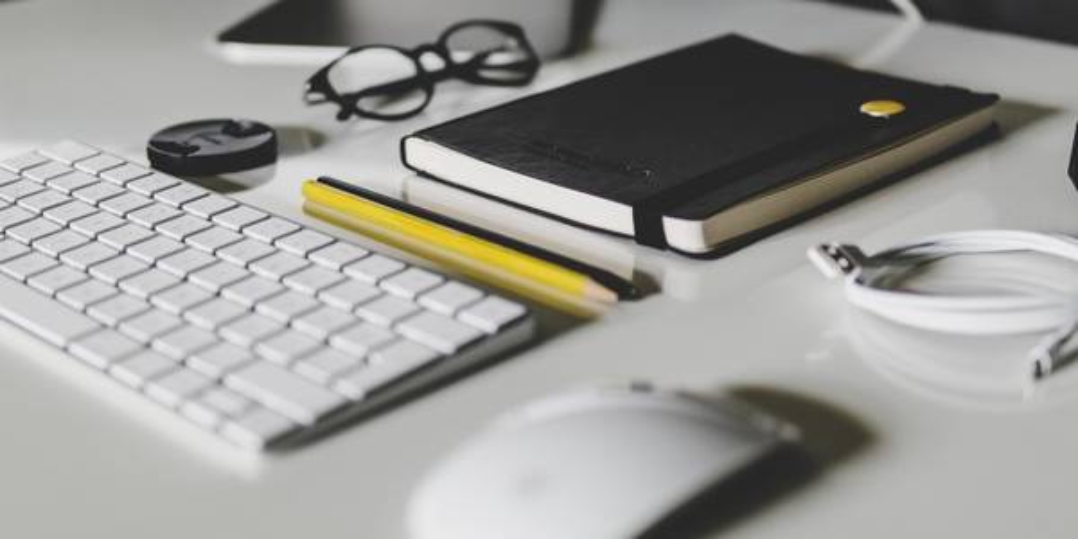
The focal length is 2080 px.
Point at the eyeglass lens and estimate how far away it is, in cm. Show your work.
Location: (379, 81)
Edges: (333, 67), (428, 96)
Size in the image = √((428 - 333)² + (96 - 67)²) = 99 px
Physical size ≈ 4.9 cm
Depth = focal length · physical size / size in the image = 2080 · 4.9 / 99 = 102.9 cm
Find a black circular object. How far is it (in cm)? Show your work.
Location: (212, 148)
Edges: (146, 151), (275, 142)
Size in the image = √((275 - 146)² + (151 - 142)²) = 129 px
Physical size ≈ 5.6 cm
Depth = focal length · physical size / size in the image = 2080 · 5.6 / 129 = 90.3 cm
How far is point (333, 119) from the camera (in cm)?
96.5
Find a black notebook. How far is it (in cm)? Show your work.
Location: (698, 144)
Edges: (412, 166), (989, 117)
Size in the image = √((989 - 412)² + (166 - 117)²) = 579 px
Physical size ≈ 23.7 cm
Depth = focal length · physical size / size in the image = 2080 · 23.7 / 579 = 85.1 cm
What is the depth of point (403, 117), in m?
0.96
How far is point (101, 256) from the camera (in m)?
0.77
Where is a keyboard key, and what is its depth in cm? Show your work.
Location: (284, 392)
Edges: (229, 374), (336, 408)
Size in the image = √((336 - 229)² + (408 - 374)²) = 112 px
Physical size ≈ 3.7 cm
Depth = focal length · physical size / size in the image = 2080 · 3.7 / 112 = 68.7 cm
